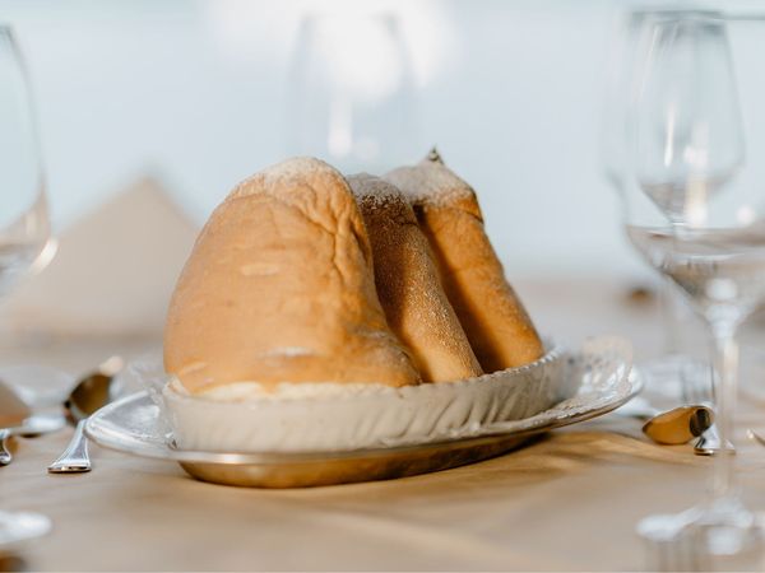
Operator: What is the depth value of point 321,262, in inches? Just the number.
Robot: 36.1
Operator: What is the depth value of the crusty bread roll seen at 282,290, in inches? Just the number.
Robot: 35.7
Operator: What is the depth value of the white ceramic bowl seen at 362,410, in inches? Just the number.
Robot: 35.1
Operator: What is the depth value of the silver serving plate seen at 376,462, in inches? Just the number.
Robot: 35.8
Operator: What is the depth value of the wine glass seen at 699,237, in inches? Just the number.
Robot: 33.2
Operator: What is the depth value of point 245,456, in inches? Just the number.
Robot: 34.7
